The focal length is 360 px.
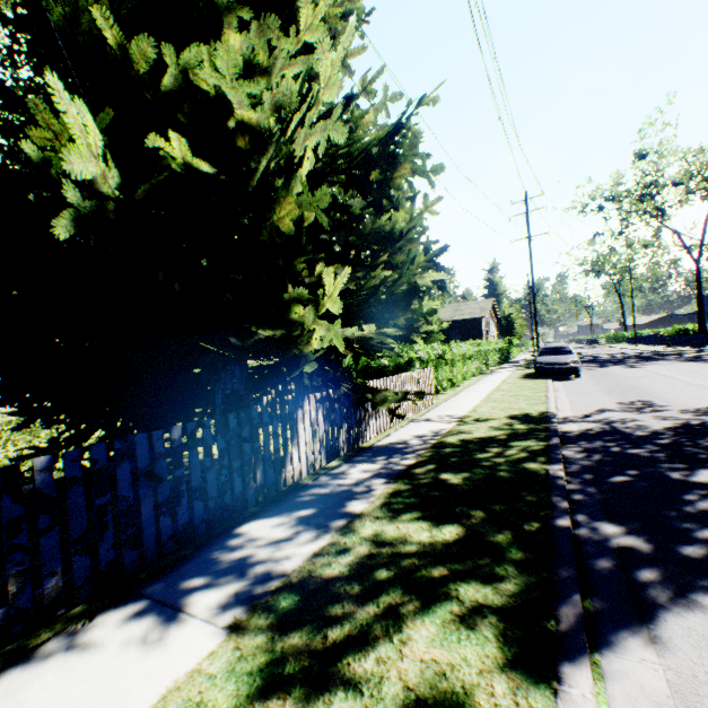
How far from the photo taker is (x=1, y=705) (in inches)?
79.2

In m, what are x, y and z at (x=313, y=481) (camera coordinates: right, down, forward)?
(-0.60, 1.88, 5.29)

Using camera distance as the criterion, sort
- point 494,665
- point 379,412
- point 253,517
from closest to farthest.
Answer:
point 494,665, point 253,517, point 379,412

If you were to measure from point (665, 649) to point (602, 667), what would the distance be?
44cm

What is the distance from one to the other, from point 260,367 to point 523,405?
7.80 metres

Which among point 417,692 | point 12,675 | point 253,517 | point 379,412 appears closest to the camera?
point 417,692

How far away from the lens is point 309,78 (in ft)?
17.8

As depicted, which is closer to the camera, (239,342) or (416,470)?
(239,342)

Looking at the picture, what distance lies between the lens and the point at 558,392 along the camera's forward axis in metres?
13.0

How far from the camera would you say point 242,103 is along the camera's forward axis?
10.9 ft

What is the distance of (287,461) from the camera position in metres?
5.33

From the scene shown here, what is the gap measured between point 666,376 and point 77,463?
19.3 meters

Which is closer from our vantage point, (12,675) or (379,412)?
(12,675)

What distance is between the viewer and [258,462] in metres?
4.80

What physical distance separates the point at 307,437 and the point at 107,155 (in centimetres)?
435

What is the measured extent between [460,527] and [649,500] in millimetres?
2346

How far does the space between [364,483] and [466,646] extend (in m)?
2.93

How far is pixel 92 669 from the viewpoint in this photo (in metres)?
2.21

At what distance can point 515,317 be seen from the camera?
46.6 metres

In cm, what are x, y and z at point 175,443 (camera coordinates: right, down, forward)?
(-187, 94, 377)

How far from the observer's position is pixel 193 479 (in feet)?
12.9

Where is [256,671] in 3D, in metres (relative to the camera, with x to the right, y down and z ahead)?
(-0.57, 1.85, 2.09)

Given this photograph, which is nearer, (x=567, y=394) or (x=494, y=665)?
(x=494, y=665)
